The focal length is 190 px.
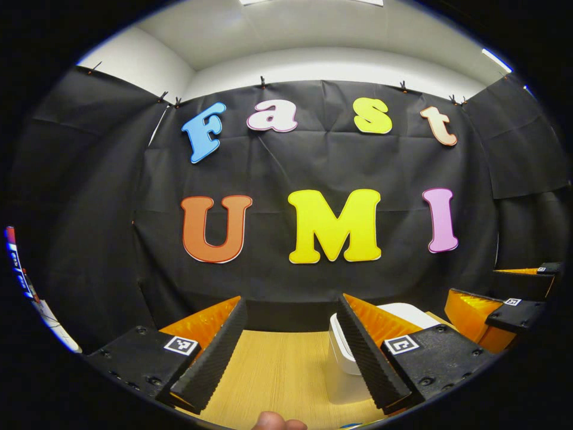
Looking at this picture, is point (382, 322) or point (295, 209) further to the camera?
point (295, 209)

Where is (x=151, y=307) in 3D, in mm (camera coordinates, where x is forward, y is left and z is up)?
(593, 606, -455)

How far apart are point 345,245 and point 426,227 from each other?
34.6 centimetres

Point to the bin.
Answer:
(342,359)

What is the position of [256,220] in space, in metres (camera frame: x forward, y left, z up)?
(0.665, 0.106, -0.020)

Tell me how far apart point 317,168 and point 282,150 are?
15.7 centimetres

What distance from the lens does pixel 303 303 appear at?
609 millimetres

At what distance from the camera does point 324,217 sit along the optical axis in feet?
2.108

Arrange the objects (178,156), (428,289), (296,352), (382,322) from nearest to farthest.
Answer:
(382,322), (296,352), (428,289), (178,156)

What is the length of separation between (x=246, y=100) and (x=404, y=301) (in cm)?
125.3

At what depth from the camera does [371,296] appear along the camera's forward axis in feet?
1.966

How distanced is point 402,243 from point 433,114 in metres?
0.738

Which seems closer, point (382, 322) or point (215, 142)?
point (382, 322)

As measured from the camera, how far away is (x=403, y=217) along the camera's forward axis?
62.7cm

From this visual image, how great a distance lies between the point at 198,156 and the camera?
0.741m

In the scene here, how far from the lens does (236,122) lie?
2.444ft

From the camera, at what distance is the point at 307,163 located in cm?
68.2

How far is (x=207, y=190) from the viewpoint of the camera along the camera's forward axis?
27.76 inches
